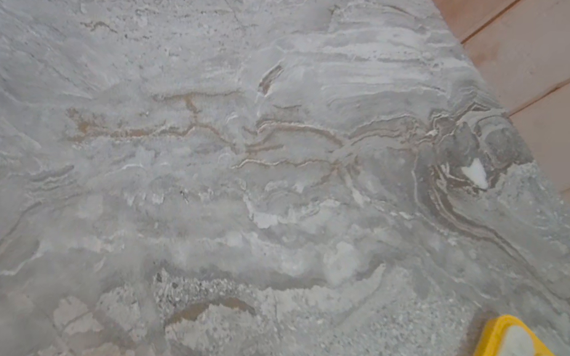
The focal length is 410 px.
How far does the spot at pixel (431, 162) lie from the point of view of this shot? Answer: Somewhere near 27.6 cm.
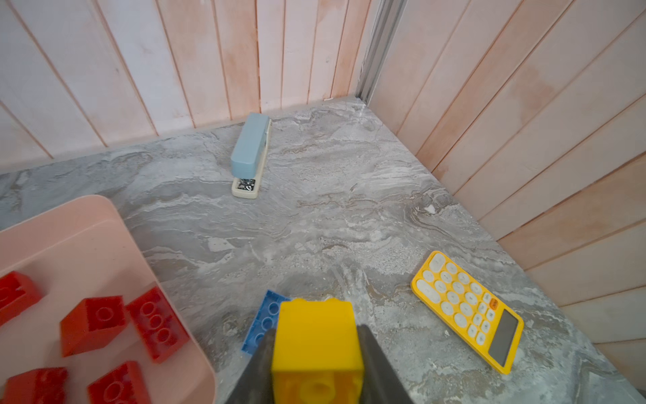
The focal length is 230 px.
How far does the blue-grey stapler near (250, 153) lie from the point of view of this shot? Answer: Somewhere near 31.9 cm.
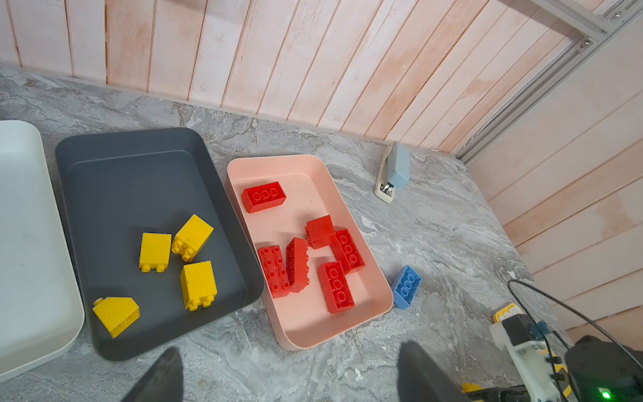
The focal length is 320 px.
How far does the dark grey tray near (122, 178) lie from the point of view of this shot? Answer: Somewhere near 41.1 cm.
